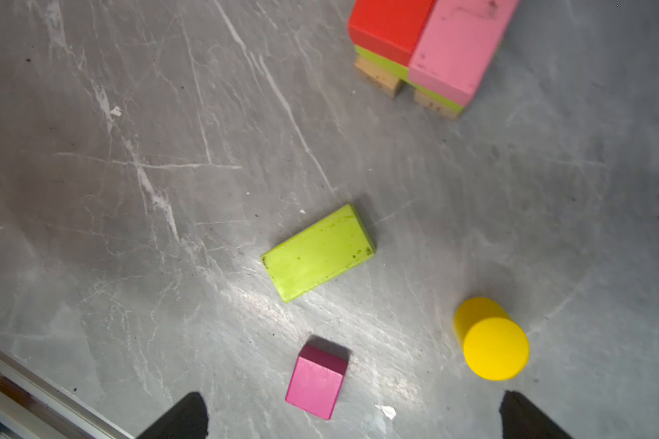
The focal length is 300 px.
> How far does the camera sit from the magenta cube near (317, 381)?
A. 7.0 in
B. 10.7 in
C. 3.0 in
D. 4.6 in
A.
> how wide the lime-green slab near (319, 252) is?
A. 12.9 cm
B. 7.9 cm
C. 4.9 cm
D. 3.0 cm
D.
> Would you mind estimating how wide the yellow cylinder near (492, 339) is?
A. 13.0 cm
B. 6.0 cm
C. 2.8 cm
C.
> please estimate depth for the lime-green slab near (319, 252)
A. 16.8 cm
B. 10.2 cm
A.
